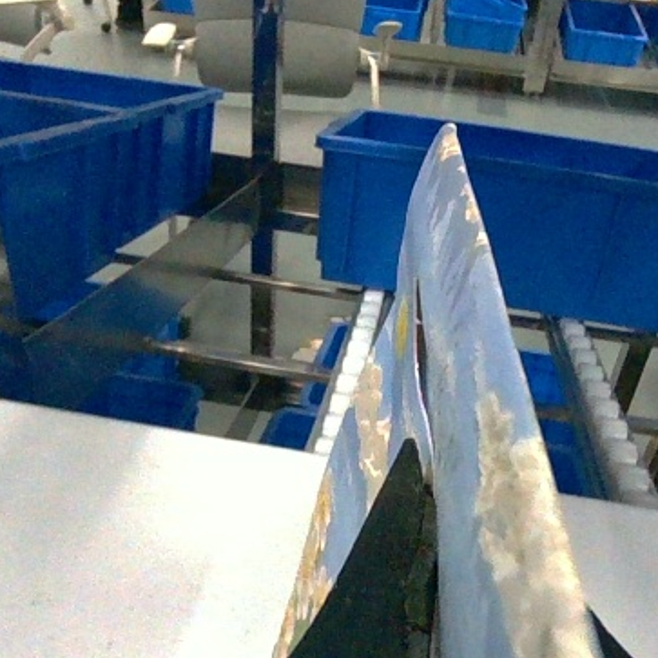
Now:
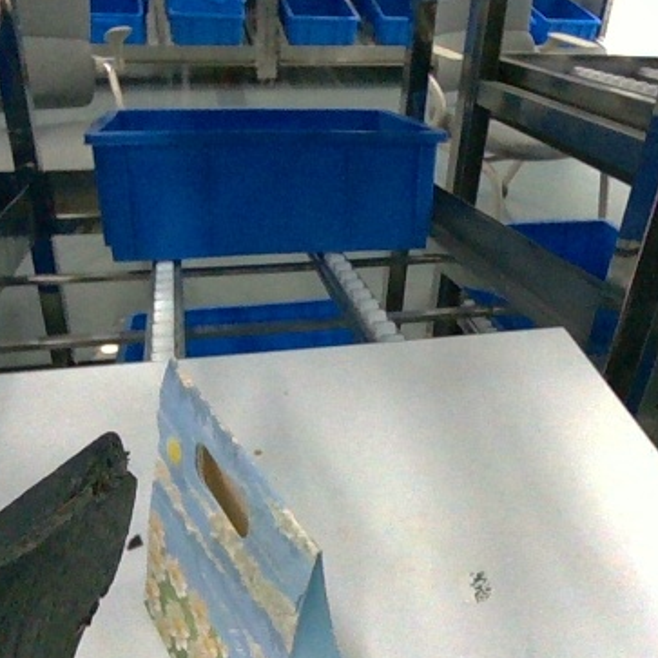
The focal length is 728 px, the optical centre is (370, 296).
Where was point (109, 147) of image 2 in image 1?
[340, 154]
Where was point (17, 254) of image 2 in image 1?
[234, 245]
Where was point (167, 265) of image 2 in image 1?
[377, 296]
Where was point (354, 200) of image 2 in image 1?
[613, 263]
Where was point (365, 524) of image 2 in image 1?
out of view
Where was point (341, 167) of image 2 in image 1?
[606, 221]
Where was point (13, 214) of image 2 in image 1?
[238, 203]
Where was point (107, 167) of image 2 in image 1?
[334, 175]
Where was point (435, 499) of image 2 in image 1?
out of view
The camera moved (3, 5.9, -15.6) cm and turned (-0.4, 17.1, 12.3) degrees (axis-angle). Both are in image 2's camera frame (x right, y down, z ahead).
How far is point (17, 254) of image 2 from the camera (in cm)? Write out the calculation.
In image 1: (234, 245)
Lens distortion: small
Without the rotation = (234, 245) rotated by (0.4, -17.1, -12.3) degrees = (-20, 293)
Parallax in y = 293 - 254 = 39 px
Pixels from centre = 293 - 296 = -3 px
Depth = (focal length × move down - pixels from centre × move ahead) / parallax = (728 × 5.9 - (-3) × (-15.6)) / 39 = (4295.2 - 46.8) / 39 = 4248.4 / 39 = 108.9 cm
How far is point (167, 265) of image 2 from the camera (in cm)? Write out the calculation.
In image 1: (377, 296)
Lens distortion: small
Without the rotation = (377, 296) rotated by (0.4, -17.1, -12.3) degrees = (155, 313)
Parallax in y = 313 - 265 = 48 px
Pixels from centre = 313 - 296 = 17 px
Depth = (focal length × move down - pixels from centre × move ahead) / parallax = (728 × 5.9 - 17 × (-15.6)) / 48 = (4295.2 - (-265.2)) / 48 = 4560.4 / 48 = 95.0 cm
